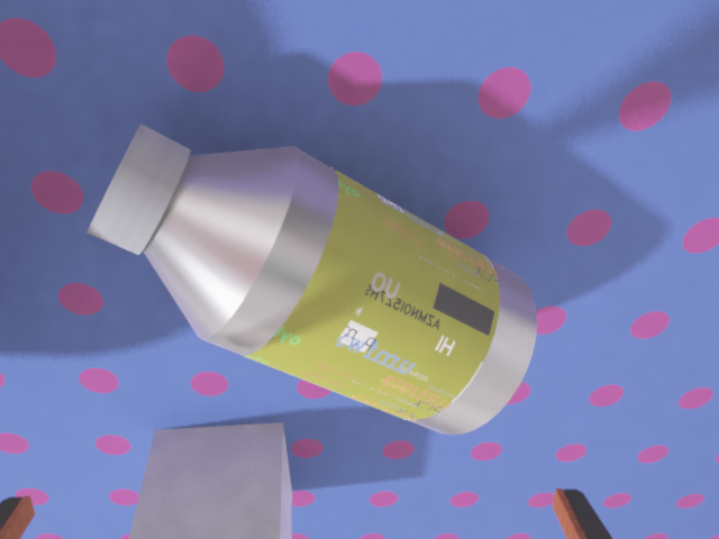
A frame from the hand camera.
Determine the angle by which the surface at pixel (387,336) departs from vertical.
~68°
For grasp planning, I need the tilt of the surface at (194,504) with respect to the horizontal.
~90°
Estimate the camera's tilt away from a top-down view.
~39°
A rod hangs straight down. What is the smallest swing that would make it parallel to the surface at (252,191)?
~23°
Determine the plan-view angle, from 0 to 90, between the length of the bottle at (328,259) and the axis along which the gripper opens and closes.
~34°
